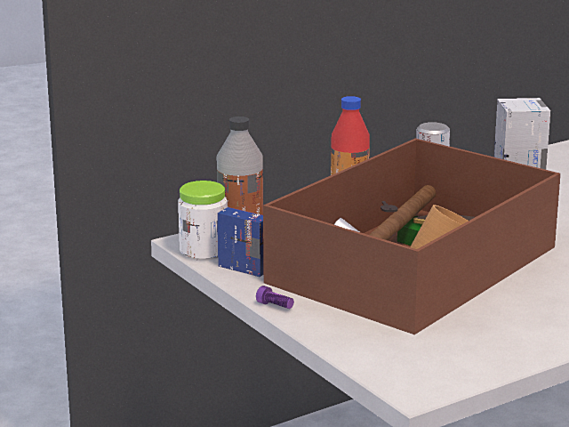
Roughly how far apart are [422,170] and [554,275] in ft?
1.022

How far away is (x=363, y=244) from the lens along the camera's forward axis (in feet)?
5.961

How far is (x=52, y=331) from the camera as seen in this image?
3206 mm

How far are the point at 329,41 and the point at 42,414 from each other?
986 mm

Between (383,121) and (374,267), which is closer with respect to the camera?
(374,267)

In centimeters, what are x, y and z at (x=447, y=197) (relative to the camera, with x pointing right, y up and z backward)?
(26.0, 2.5, -217.5)

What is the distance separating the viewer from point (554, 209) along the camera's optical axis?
6.716 ft

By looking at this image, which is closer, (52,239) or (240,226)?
(240,226)

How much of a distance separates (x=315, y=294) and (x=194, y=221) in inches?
9.01

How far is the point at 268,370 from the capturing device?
2750mm

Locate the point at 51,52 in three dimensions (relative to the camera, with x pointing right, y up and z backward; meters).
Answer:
(-0.388, 0.267, -2.269)

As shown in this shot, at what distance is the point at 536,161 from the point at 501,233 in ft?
0.716

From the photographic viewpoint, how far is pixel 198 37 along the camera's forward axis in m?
2.418

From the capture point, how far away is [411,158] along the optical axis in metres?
2.182

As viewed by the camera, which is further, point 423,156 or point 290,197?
point 423,156

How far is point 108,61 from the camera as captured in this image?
233.4cm

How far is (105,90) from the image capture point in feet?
7.701
